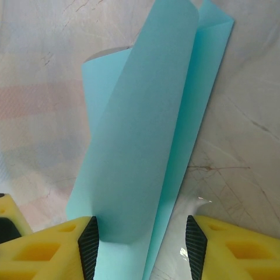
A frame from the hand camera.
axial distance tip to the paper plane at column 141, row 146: 0.6 centimetres
